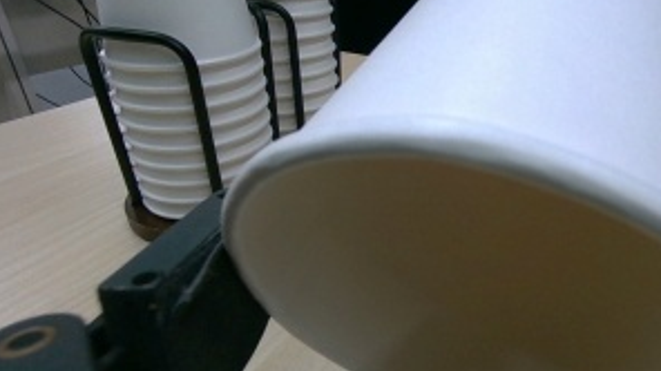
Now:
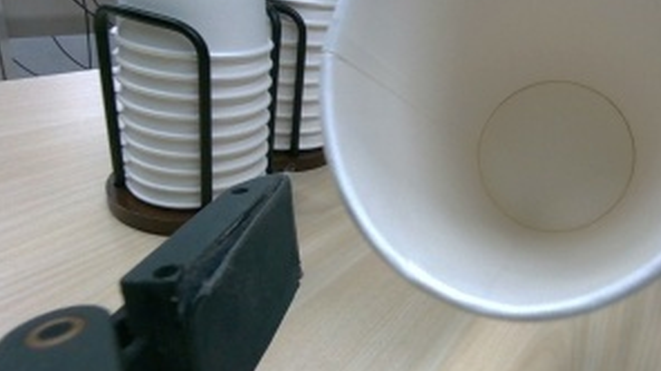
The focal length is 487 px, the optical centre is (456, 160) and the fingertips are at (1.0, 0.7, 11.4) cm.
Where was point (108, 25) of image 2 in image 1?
[96, 49]
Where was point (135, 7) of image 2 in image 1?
[116, 27]
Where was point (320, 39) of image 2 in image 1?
[311, 29]
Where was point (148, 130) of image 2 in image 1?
[152, 147]
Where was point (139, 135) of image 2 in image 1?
[145, 153]
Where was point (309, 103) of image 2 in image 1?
[311, 97]
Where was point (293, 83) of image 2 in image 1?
[290, 79]
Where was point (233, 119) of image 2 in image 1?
[233, 124]
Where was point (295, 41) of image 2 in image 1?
[285, 36]
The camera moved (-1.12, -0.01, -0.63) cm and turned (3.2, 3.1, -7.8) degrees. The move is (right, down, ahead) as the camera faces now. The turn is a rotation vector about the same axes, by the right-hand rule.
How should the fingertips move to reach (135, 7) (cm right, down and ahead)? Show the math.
Match in image 1: (116, 27)
Lens distortion: small
With the camera's turn undone = (116, 27) rotated by (-3.2, -3.1, 7.8) degrees = (102, 4)
Shift in x = 102 - 135 = -33 px
Pixels from centre = 102 - 456 = -354 px
Depth = (focal length × move right - pixels from centre × move ahead) / shift = (487 × (-1.12) - (-354) × (-0.63)) / (-33) = (-545.44 - 223.02) / (-33) = -768.46 / (-33) = 23.3 cm
Right of the camera ≈ -15.6 cm
Down from the camera ≈ -7.4 cm
From the fingertips = (right, down, depth) - fingertips = (-15.6, -7.4, 23.3) - (1.0, 0.7, 11.4) = (-16.6, -8.1, 11.9) cm
Between the fingers? no
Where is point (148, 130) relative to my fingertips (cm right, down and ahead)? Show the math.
Match in image 1: (152, 147)
Lens distortion: small
With the camera's turn undone = (152, 147) rotated by (-3.2, -3.1, 7.8) degrees = (118, 130)
Shift in x = 118 - 148 = -30 px
Pixels from centre = 118 - 456 = -338 px
Depth = (focal length × move right - pixels from centre × move ahead) / shift = (487 × (-1.12) - (-338) × (-0.63)) / (-30) = (-545.44 - 212.94) / (-30) = -758.38 / (-30) = 25.3 cm
Right of the camera ≈ -16.2 cm
Down from the camera ≈ -1.6 cm
From the fingertips = (right, down, depth) - fingertips = (-16.2, -1.6, 25.3) - (1.0, 0.7, 11.4) = (-17.2, -2.3, 13.9) cm
Between the fingers? no
